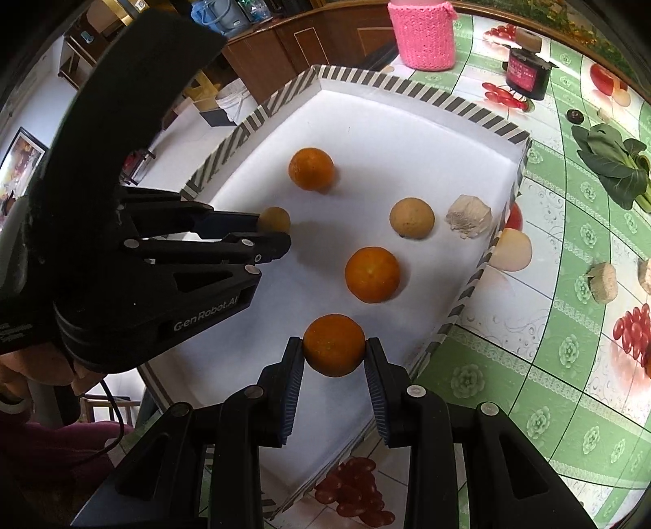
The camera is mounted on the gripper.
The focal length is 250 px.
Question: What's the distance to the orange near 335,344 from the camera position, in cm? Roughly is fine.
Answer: 11 cm

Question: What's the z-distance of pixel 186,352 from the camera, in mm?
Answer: 179 mm

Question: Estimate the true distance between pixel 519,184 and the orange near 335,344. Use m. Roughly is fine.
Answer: 0.15 m

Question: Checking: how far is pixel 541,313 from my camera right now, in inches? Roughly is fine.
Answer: 5 in

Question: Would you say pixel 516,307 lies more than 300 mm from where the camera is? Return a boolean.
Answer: False

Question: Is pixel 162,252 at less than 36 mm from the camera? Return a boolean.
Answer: False

